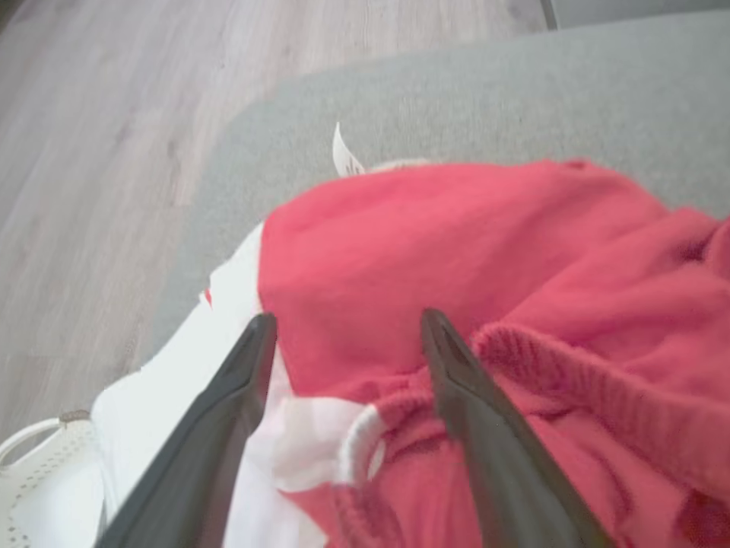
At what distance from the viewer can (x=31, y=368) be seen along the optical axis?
2.207ft

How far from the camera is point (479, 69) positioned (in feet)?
0.745

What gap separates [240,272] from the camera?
157 mm

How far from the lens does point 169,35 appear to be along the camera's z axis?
41.67 inches

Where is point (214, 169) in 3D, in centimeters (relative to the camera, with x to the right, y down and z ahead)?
(-10.6, -7.3, 25.7)

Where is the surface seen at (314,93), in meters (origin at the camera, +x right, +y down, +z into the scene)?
(-0.036, -0.127, 0.263)

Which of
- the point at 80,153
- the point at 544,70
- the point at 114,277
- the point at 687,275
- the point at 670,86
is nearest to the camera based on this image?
the point at 687,275

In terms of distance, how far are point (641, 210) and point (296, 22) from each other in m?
1.068

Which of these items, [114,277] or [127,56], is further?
[127,56]

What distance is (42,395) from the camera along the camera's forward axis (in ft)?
2.110

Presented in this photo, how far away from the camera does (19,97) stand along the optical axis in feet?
3.689

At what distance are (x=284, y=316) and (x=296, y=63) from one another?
0.915m

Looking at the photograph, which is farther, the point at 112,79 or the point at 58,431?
the point at 112,79

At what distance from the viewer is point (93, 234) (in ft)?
2.575

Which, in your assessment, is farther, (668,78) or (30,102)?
(30,102)

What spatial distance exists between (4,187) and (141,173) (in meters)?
0.474

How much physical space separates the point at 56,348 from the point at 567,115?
88.9 cm

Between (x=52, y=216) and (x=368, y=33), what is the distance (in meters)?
0.863

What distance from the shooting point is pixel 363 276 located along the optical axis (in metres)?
0.119

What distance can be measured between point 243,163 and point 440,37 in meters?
0.742

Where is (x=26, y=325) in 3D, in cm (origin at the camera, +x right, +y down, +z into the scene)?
(-71.0, 10.7, 71.9)

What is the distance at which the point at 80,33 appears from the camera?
1204mm

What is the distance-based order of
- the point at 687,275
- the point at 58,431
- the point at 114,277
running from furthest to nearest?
the point at 114,277
the point at 58,431
the point at 687,275
